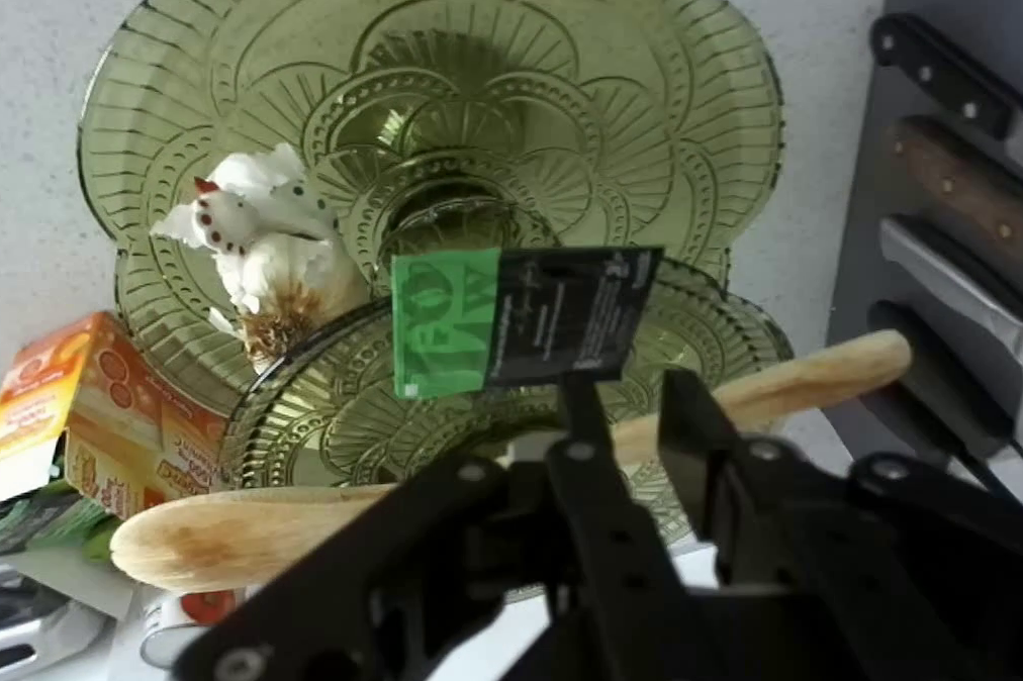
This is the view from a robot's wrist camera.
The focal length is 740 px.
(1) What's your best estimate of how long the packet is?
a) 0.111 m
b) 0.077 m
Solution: b
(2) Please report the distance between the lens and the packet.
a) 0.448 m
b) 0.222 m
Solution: b
